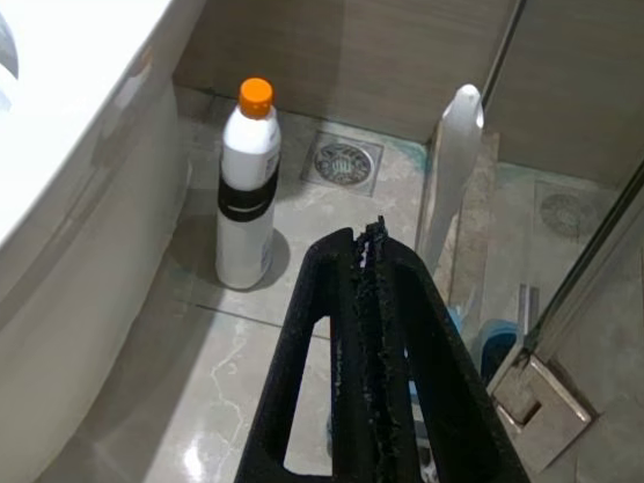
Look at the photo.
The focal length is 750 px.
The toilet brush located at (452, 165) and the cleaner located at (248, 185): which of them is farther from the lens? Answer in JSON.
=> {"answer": "cleaner"}
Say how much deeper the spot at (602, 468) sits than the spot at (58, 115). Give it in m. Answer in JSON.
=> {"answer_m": 0.313}
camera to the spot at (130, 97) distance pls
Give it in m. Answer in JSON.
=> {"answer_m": 0.518}
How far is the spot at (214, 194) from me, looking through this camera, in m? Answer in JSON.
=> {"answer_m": 1.016}
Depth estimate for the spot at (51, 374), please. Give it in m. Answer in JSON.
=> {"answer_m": 0.688}
